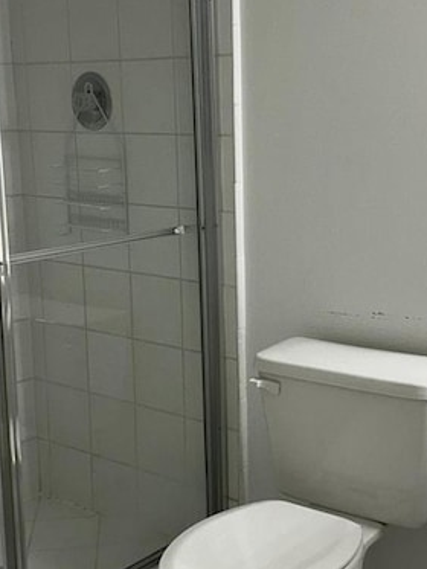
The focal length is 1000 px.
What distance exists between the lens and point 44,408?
2.56 meters

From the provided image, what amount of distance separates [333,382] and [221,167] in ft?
2.28

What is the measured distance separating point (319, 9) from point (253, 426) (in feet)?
3.54

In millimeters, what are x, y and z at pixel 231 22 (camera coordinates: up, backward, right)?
(653, -2472, 44)

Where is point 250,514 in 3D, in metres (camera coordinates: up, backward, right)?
(-0.50, -2.17, 0.08)

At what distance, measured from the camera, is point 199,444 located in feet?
8.94

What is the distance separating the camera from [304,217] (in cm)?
245

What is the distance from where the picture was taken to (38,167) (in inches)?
93.9

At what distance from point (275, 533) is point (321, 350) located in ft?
1.47

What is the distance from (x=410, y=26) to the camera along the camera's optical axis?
219 centimetres

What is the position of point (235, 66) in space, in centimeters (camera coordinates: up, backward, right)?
(55, -249, 6)

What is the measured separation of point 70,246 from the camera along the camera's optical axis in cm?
243

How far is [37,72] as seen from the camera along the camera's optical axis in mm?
2346

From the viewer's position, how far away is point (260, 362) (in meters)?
2.31

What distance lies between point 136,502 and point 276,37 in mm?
1283

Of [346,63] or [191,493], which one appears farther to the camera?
[191,493]

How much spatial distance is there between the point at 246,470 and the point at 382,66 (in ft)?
3.71

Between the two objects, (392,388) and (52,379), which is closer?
(392,388)

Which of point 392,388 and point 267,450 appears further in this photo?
point 267,450

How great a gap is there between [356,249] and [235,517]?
2.26 feet

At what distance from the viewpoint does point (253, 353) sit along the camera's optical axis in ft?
8.62
